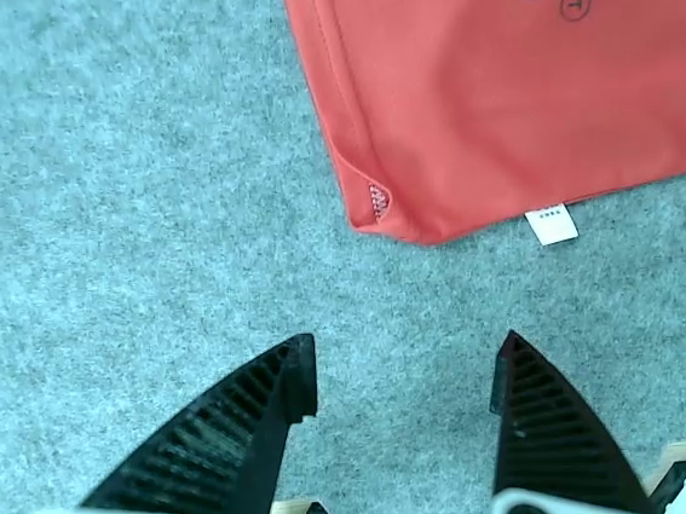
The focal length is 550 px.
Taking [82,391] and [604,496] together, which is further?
[82,391]

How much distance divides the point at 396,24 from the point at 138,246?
131mm

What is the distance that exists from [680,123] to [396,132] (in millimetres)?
108

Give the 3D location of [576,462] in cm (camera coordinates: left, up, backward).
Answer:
(-3.7, -3.2, -8.7)

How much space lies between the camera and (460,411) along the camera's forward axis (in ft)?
0.80

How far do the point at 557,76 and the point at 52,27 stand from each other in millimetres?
184

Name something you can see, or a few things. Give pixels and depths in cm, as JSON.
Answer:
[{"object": "small white tag", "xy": [551, 225], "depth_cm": 22.1}]

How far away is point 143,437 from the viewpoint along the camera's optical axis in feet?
0.80

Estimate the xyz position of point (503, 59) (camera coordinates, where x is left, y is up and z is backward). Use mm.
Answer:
(-58, 72, -202)

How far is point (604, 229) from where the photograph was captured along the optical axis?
0.23 metres

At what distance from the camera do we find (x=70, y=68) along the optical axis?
202 mm

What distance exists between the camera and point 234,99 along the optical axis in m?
0.21

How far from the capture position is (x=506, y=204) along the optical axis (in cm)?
21.8

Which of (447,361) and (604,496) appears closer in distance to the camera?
(604,496)

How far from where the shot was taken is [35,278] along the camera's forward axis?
223mm

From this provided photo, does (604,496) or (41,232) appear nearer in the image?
(604,496)

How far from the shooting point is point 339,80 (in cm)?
20.2

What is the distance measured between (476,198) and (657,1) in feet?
0.30
